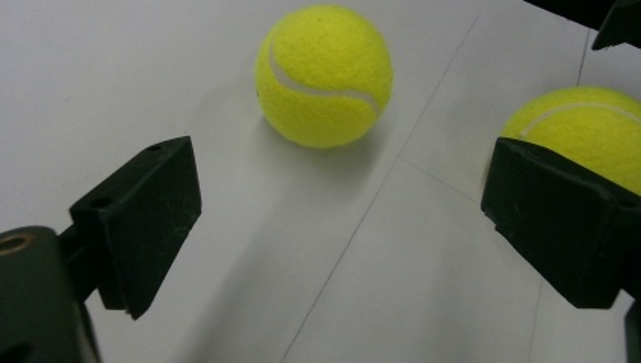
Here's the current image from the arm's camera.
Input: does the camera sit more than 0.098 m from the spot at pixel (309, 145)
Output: yep
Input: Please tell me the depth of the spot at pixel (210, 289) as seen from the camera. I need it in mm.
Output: roughly 135 mm
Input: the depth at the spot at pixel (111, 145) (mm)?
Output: roughly 160 mm
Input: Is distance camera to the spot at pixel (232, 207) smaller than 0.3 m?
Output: yep
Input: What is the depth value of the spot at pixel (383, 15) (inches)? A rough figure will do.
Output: roughly 10 in
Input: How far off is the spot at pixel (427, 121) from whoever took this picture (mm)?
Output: roughly 208 mm
